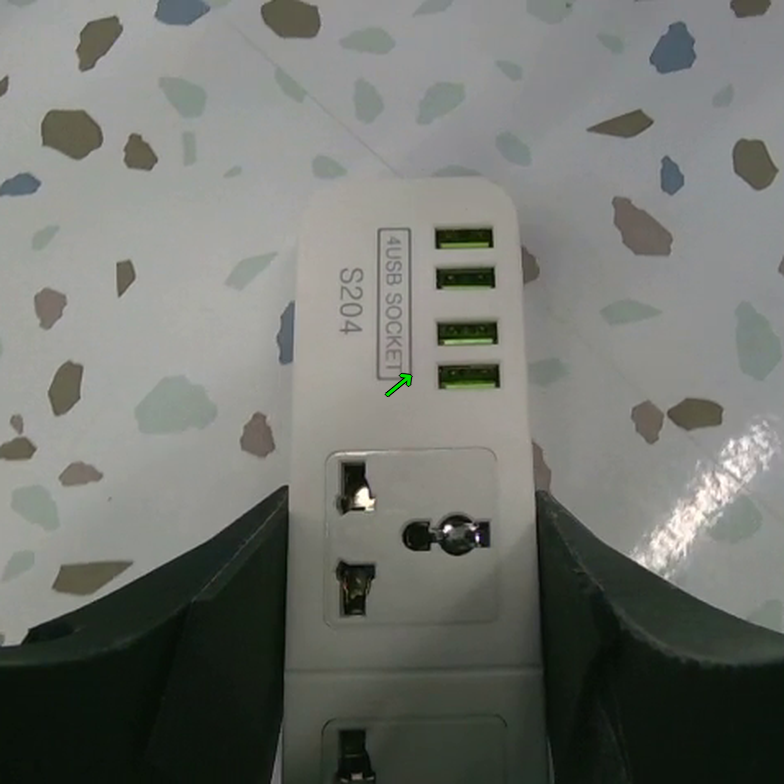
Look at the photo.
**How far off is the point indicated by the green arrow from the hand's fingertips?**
3cm

